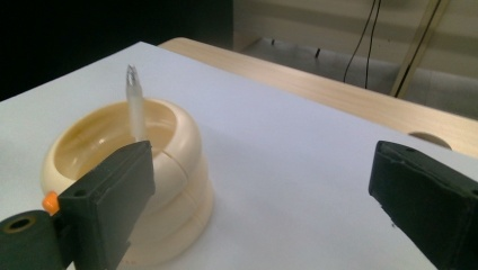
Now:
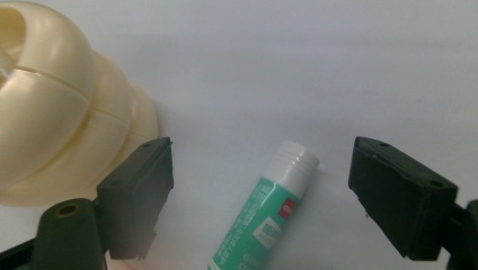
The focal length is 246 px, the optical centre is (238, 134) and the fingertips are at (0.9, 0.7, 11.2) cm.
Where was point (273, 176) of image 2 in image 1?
out of view
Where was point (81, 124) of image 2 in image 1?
[173, 198]
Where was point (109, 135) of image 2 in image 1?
[183, 212]
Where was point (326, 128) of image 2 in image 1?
out of view
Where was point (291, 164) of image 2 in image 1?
out of view
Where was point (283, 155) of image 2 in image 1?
out of view
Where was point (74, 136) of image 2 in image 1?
[163, 205]
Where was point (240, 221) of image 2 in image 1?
out of view
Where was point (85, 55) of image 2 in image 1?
[197, 150]
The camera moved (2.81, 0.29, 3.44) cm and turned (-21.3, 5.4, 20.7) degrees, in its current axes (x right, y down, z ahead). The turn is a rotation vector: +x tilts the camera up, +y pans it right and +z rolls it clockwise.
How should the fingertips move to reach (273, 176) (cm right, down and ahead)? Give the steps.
In image 1: out of view, so can't triangulate
Depth by eye ~ 13.4 cm
Right of the camera = (x - centre x) * depth / focal length = (273 - 238) * 13.4 / 246 = 1.9 cm
Down from the camera = (y - centre y) * depth / focal length = (176 - 134) * 13.4 / 246 = 2.3 cm
From the fingertips = (right, down, depth) - fingertips = (1.9, 2.3, 13.4) - (0.9, 0.7, 11.2) = (1.0, 1.6, 2.2) cm
Is that point where the fingertips would close? no
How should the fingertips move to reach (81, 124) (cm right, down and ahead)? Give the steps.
In image 1: (173, 198)
Lens distortion: small
Without the rotation = (173, 198) rotated by (21.3, -5.4, -20.7) degrees = (162, 130)
Disparity in x = 162 - 81 = 81 px
Pixels from centre = 162 - 238 = -76 px
Depth = (focal length * move right - pixels from centre * move ahead) / disparity = (246 * 2.81 - (-76) * 3.44) / 81 = (691.26 - (-261.44)) / 81 = 952.7 / 81 = 11.8 cm
Right of the camera = (x - centre x) * depth / focal length = (81 - 238) * 11.8 / 246 = -7.5 cm
Down from the camera = (y - centre y) * depth / focal length = (124 - 134) * 11.8 / 246 = -0.5 cm
From the fingertips = (right, down, depth) - fingertips = (-7.5, -0.5, 11.8) - (0.9, 0.7, 11.2) = (-8.4, -1.2, 0.6) cm
Is that point where the fingertips would close? no
